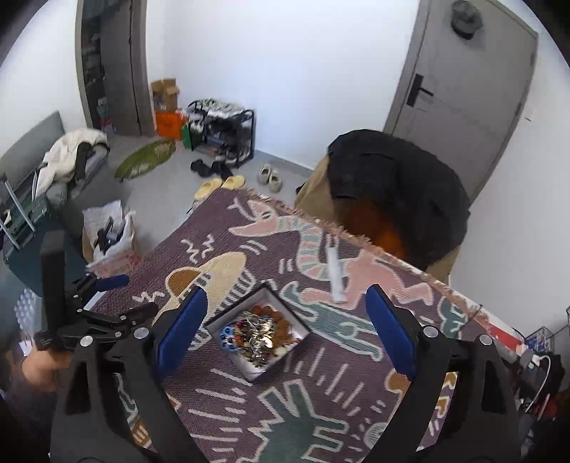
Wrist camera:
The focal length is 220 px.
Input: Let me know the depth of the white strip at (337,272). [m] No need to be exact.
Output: 0.41
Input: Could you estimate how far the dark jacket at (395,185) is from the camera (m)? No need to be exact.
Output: 0.53
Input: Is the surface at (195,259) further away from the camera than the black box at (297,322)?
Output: yes
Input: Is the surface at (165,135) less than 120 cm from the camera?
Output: no
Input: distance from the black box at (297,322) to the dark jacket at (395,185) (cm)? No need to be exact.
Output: 44
